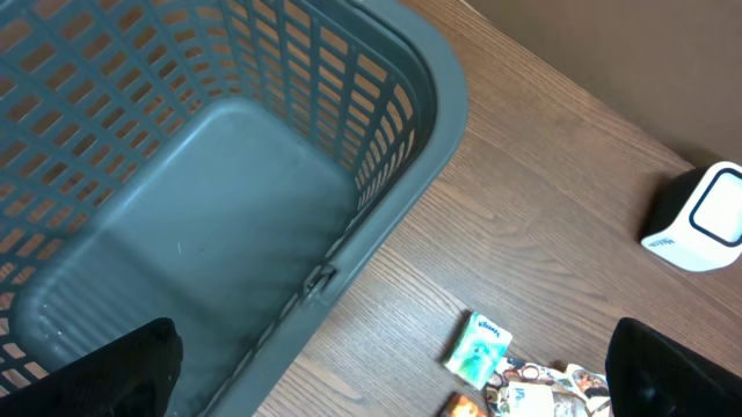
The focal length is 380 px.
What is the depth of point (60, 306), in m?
0.40
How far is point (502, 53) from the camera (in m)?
0.57
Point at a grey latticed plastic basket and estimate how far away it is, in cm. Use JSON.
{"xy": [230, 129], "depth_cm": 46.6}
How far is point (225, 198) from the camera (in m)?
0.45
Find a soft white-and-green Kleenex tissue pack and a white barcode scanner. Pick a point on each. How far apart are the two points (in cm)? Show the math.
Soft white-and-green Kleenex tissue pack: at (482, 342), depth: about 44.7 cm
White barcode scanner: at (693, 224), depth: about 46.2 cm
Offset in the image plane: about 30.2 cm
Depth offset = 46.2 - 44.7 = 1.5 cm
Total distance = sqrt(offset in the image plane^2 + depth offset^2) = sqrt(30.2^2 + 1.5^2) = 30.2 cm
